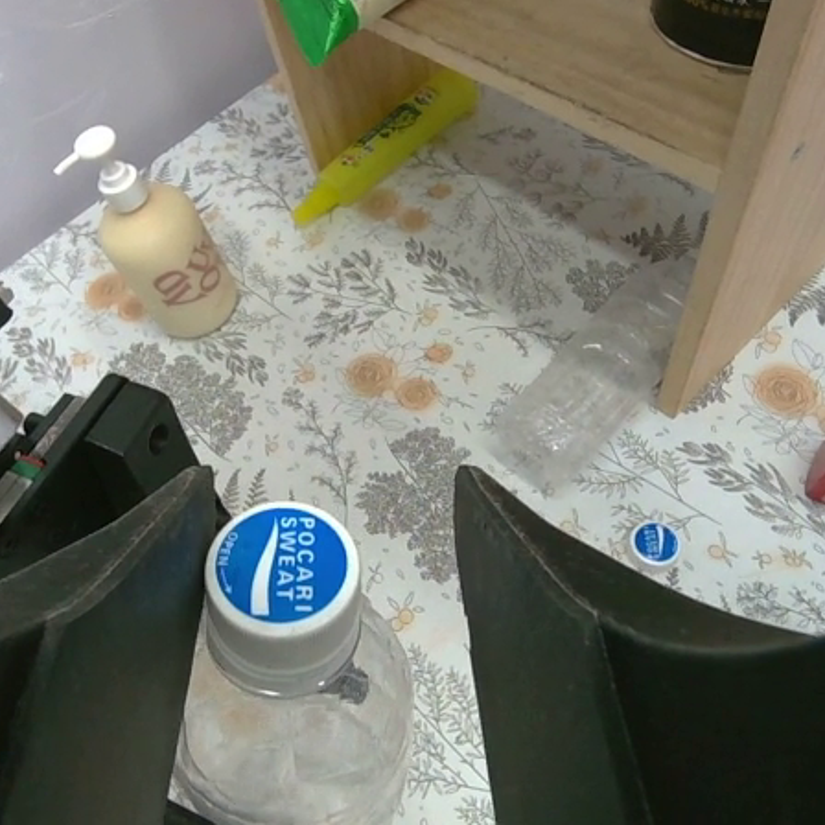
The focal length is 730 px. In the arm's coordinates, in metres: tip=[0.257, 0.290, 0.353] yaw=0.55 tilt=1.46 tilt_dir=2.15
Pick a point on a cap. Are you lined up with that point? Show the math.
Cap: pixel (284, 562)
Going straight down, the gripper lands at: (468, 730)
Offset right in the image ≈ -0.006 m
Offset up in the image ≈ -0.020 m (measured parallel to the ground, though from here the point appears above the landing spot)
Image right, in the arm's axes = (cos(yaw), sin(yaw)) = (cos(0.55), sin(0.55)) = (0.853, 0.523)
Image up, in the arm's axes = (-sin(yaw), cos(yaw)) = (-0.523, 0.853)
Move = offset right × image right + offset up × image up = -0.006 × (0.853, 0.523) + (-0.020) × (-0.523, 0.853) = (0.005, -0.020) m
Goal = tip + move = (0.257, 0.290) + (0.005, -0.020) = (0.262, 0.270) m
Length of the move = √(0.005² + (-0.020)²) = 0.021 m
Lined up (within 0.02 m)? 0.021 ≥ 0.02, so no
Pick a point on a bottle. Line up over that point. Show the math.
Bottle: pixel (157, 244)
Going straight down, the gripper lands at: (468, 730)
Offset right in the image ≈ -0.187 m
Offset up in the image ≈ 0.317 m
Image right, in the arm's axes = (cos(yaw), sin(yaw)) = (cos(0.55), sin(0.55)) = (0.853, 0.523)
Image up, in the arm's axes = (-sin(yaw), cos(yaw)) = (-0.523, 0.853)
Move = offset right × image right + offset up × image up = -0.187 × (0.853, 0.523) + 0.317 × (-0.523, 0.853) = (-0.325, 0.173) m
Goal = tip + move = (0.257, 0.290) + (-0.325, 0.173) = (-0.068, 0.463) m
Length of the move = √((-0.325)² + 0.173²) = 0.368 m
Lined up to begin with (within 0.02 m)? 0.368 ≥ 0.02, so no
